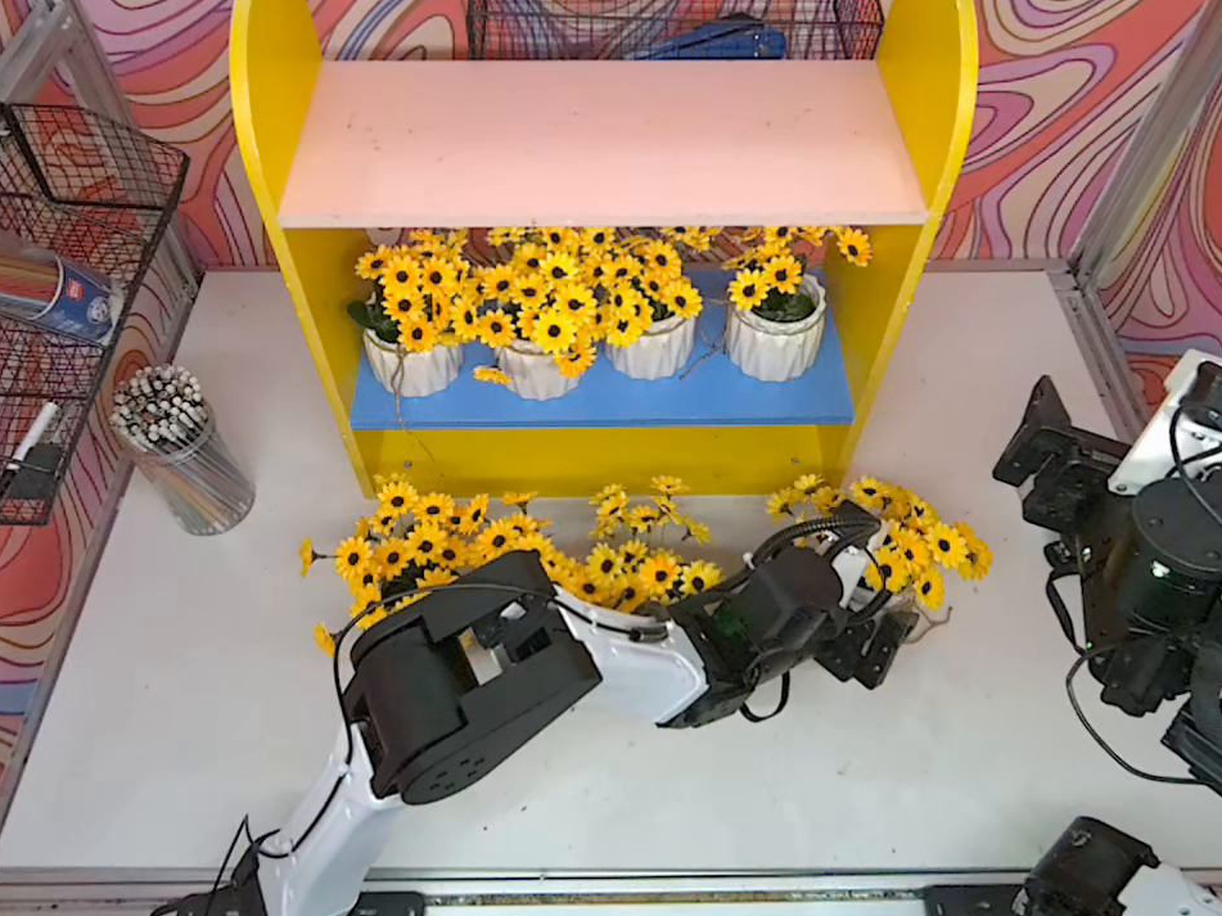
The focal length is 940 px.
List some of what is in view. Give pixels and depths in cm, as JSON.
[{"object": "blue object in rear basket", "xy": [738, 39], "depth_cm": 90.4}]
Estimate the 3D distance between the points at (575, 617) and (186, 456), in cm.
50.2
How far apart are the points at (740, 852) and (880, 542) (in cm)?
28.6
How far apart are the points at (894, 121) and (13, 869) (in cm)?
97.6
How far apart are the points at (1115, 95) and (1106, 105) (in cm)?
1.4
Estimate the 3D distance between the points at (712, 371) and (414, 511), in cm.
33.1
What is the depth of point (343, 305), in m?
0.852
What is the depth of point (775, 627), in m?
0.706
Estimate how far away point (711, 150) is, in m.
0.743
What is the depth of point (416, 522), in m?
0.808
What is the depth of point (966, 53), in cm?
64.4
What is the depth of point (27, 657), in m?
0.904
